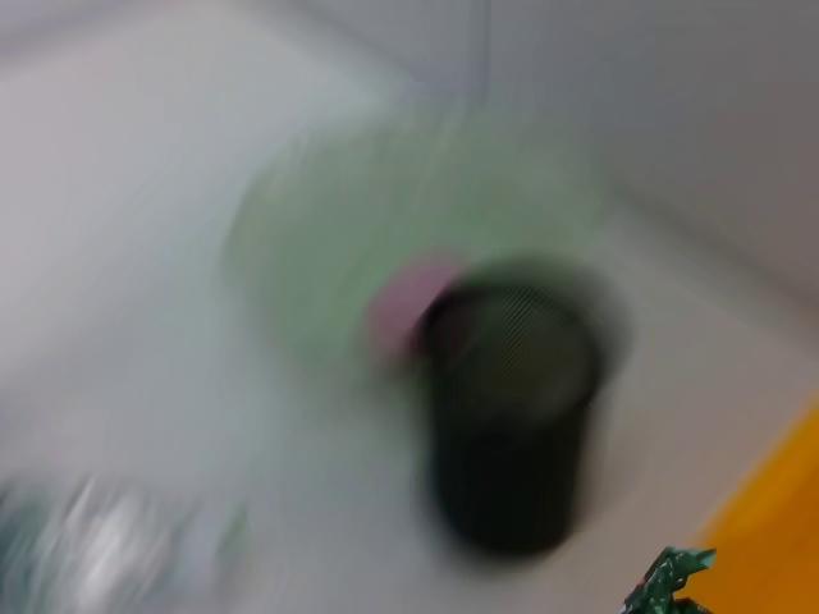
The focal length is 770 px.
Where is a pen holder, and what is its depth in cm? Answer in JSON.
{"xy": [512, 436], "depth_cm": 31.1}
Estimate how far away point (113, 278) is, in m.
0.49
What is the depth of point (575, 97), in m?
0.52
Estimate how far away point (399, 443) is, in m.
0.39
